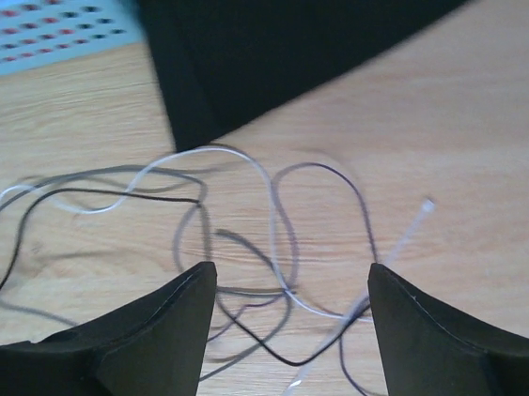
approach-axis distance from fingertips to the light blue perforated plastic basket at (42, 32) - 18 centimeters
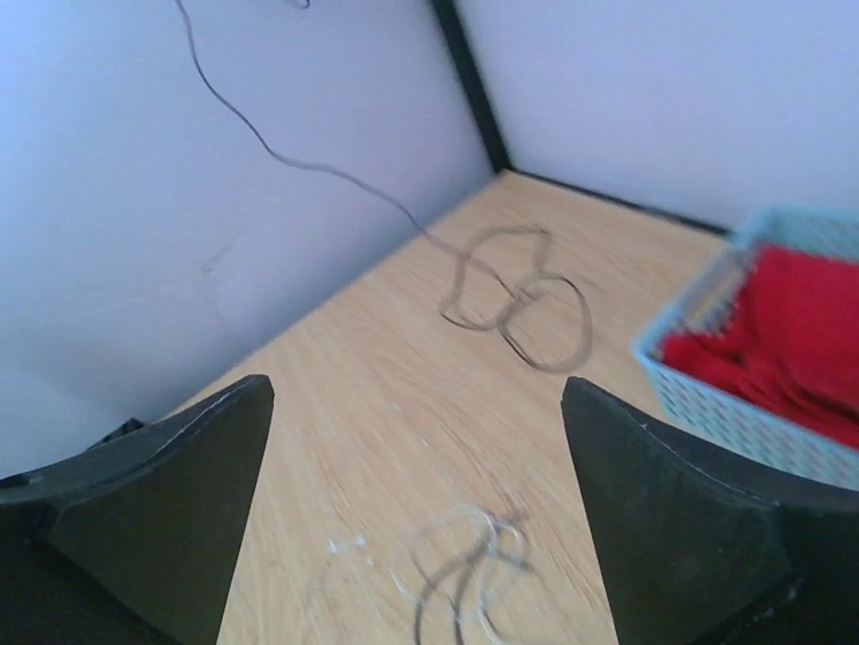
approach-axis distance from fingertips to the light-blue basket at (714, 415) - 11 centimeters
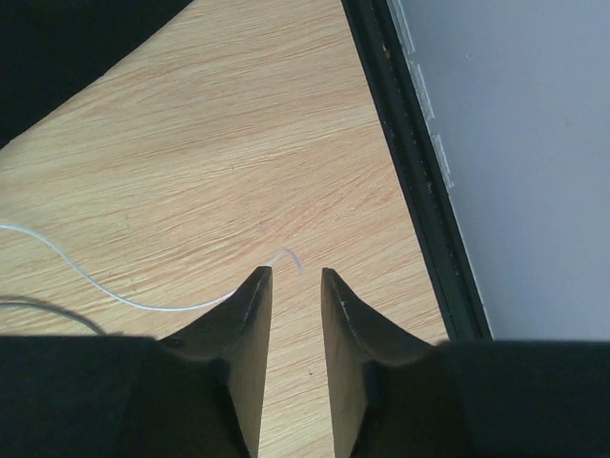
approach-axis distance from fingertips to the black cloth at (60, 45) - 15 centimeters
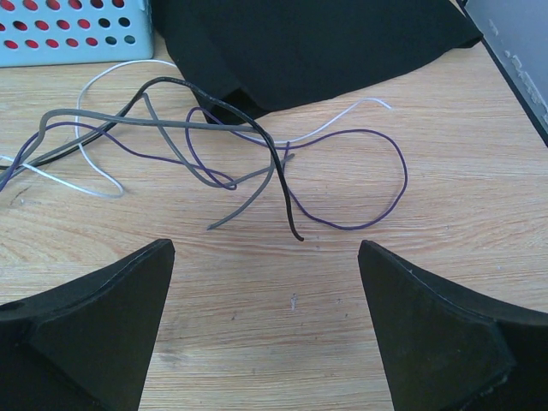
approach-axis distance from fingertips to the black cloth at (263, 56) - 20 centimeters
